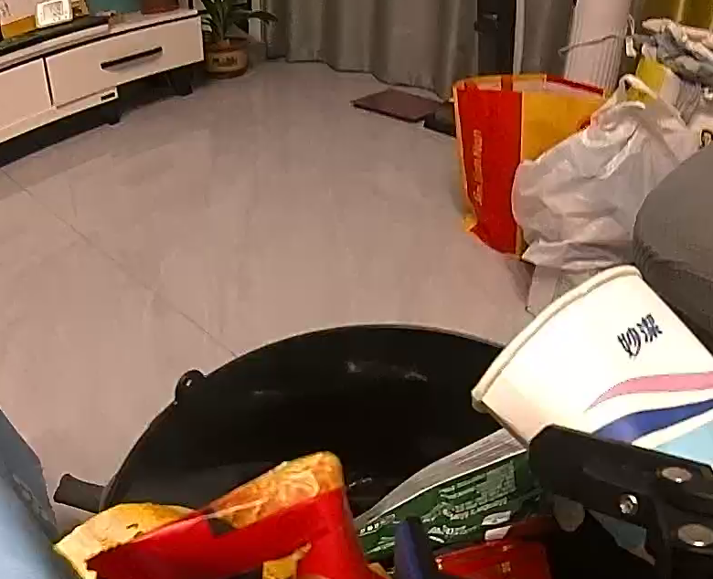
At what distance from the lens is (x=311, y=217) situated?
48.69 inches

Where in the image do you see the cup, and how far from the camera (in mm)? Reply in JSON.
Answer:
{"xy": [633, 375], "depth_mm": 145}

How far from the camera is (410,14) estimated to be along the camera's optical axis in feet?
6.521

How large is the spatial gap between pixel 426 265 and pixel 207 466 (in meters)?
0.905

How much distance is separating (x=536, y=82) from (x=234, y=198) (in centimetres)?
73.9

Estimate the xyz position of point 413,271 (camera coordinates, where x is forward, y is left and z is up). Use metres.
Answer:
(1.081, -0.109, 0.036)

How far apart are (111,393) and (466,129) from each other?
2.698 ft

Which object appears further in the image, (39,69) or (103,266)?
(39,69)

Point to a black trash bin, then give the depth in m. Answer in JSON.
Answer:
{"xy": [312, 375], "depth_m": 0.262}

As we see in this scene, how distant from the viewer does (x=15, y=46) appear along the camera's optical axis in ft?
4.553

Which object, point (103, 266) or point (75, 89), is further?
point (75, 89)

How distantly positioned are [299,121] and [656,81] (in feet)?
3.681

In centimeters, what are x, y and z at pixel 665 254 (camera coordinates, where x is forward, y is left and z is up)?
(51.3, -31.3, 4.8)

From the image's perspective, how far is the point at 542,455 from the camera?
0.461 ft

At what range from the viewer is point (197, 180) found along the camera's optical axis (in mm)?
1382

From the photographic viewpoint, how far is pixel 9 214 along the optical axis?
127.0 cm

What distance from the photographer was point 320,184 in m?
1.371

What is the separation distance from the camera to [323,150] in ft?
5.138

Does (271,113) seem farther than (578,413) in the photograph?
Yes
